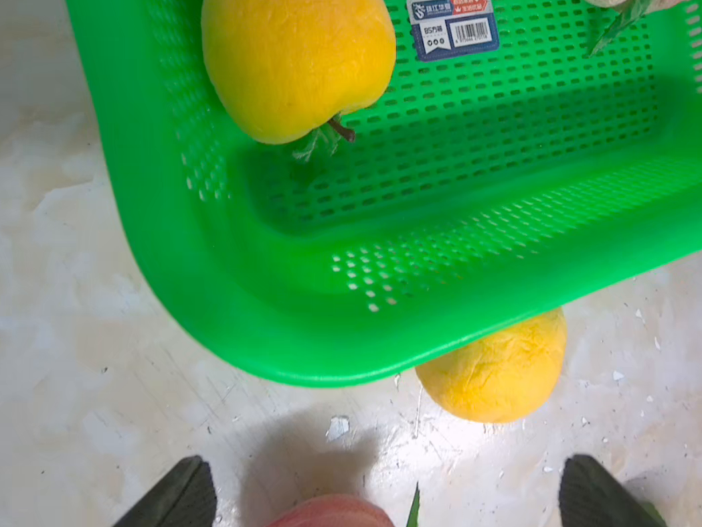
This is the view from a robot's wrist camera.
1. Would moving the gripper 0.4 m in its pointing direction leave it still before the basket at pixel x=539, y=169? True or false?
false
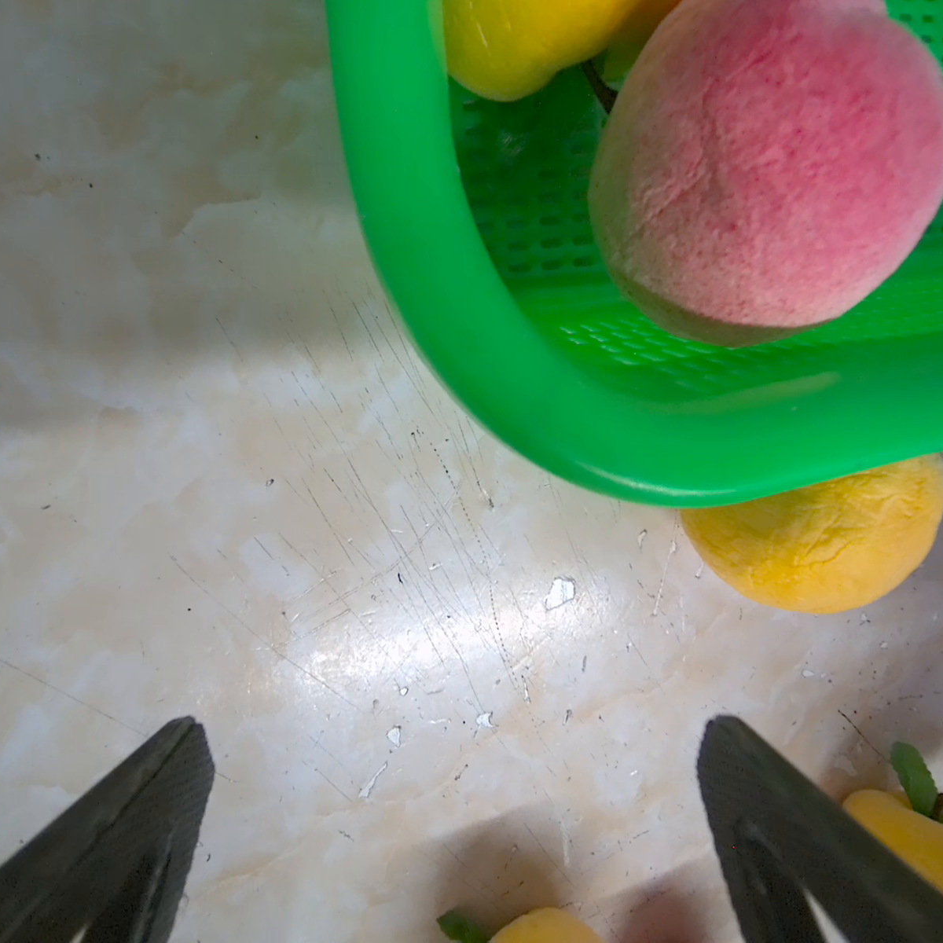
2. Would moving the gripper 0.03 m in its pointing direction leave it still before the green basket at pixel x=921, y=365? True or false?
true
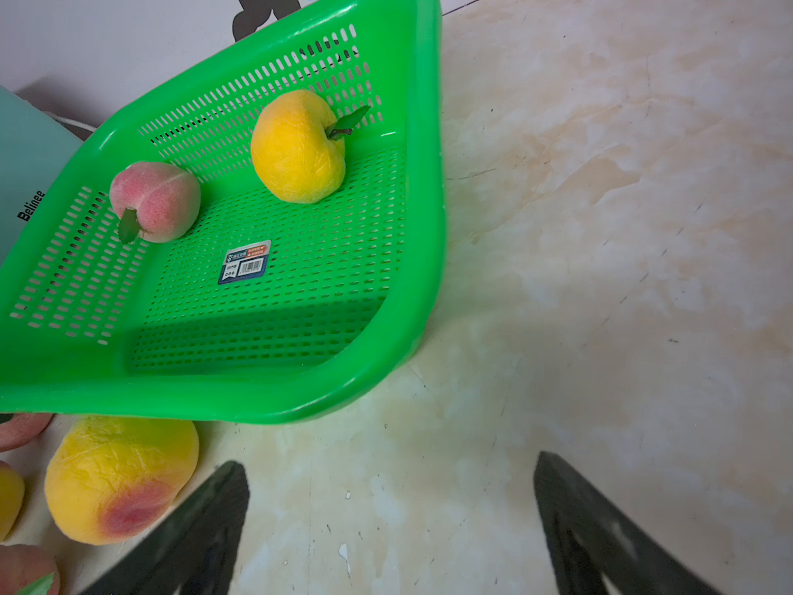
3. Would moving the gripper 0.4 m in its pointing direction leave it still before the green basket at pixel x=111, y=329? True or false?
false
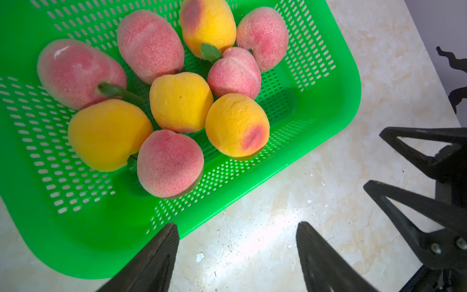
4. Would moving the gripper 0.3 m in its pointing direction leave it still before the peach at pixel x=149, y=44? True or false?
false
